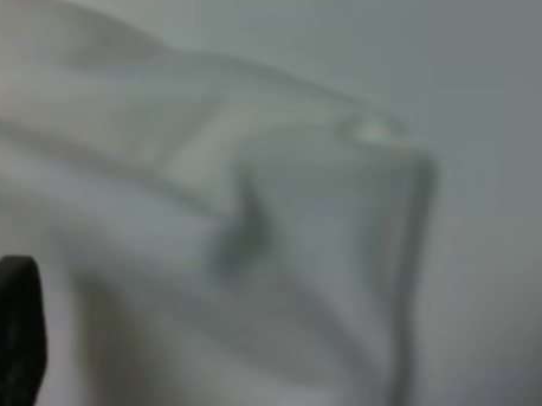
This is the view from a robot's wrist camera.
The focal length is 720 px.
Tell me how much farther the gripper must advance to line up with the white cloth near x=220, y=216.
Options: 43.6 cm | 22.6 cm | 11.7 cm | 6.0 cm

6.0 cm

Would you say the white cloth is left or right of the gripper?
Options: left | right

left

